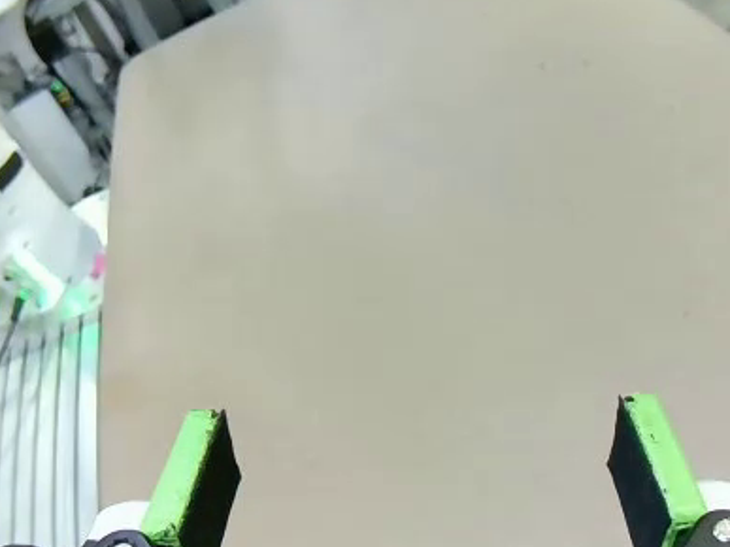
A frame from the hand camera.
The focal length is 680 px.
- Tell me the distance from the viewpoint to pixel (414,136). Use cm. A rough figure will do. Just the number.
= 57
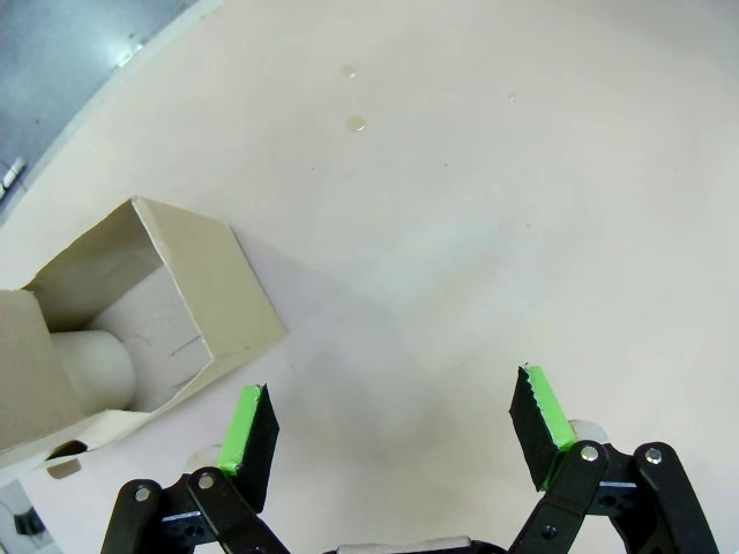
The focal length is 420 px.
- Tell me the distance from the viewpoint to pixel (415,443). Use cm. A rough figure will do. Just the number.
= 23
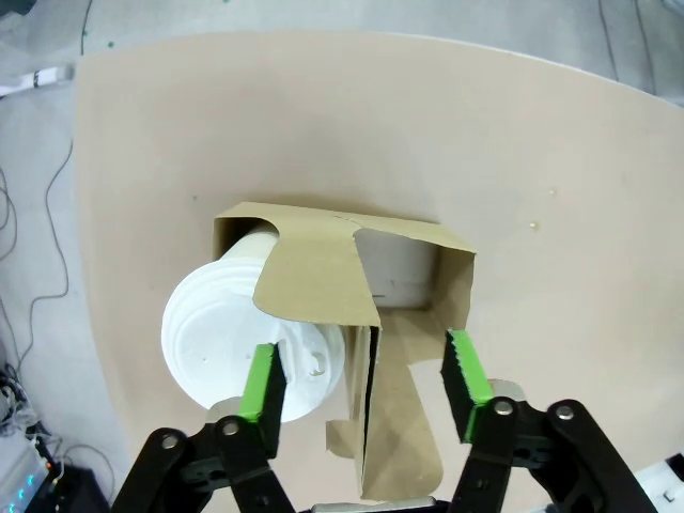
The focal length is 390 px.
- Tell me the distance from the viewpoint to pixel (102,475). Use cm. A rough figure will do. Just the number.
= 148
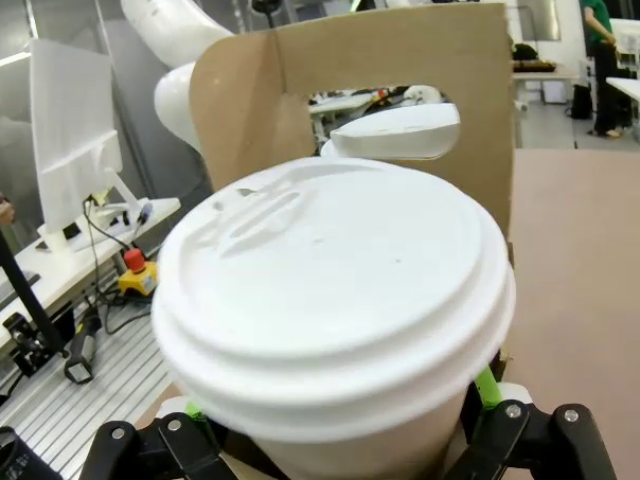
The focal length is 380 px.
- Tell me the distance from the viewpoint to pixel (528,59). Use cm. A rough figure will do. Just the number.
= 170
